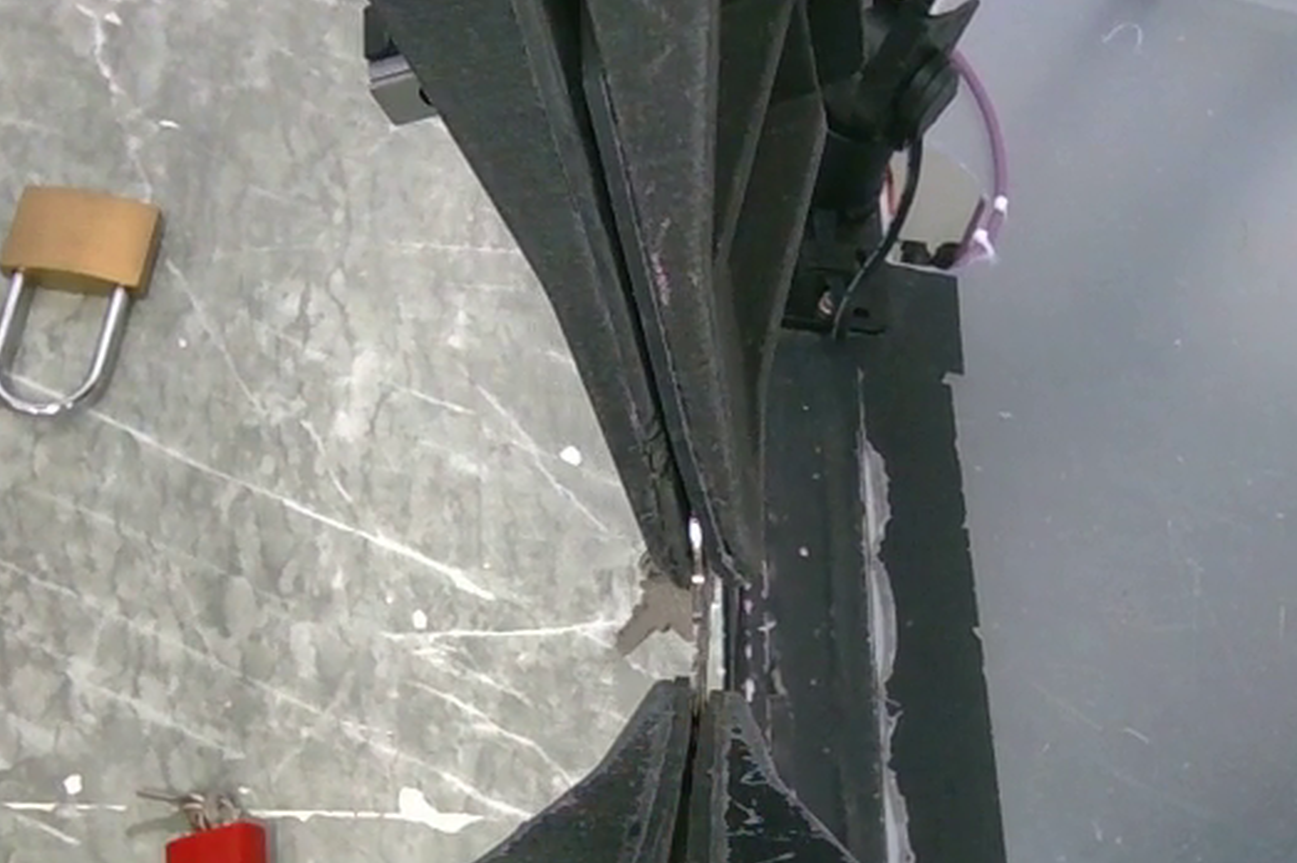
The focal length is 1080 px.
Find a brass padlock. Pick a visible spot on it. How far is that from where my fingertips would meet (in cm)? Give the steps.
Where the fingertips would meet: at (704, 713), depth ≈ 14.9 cm
Brass padlock: at (83, 234), depth ≈ 47.6 cm
Ahead = object depth - fingertip depth = 47.6 - 14.9 = 32.7 cm
Right of the fingertips ≈ -29.3 cm
Down from the fingertips ≈ -17.6 cm
Straight-line distance = √(ahead² + right² + down²) = √(32.7² + (-29.3)² + (-17.6)²) = 47.3 cm
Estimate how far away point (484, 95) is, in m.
0.116
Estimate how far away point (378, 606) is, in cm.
46.0
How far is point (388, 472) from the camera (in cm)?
48.5
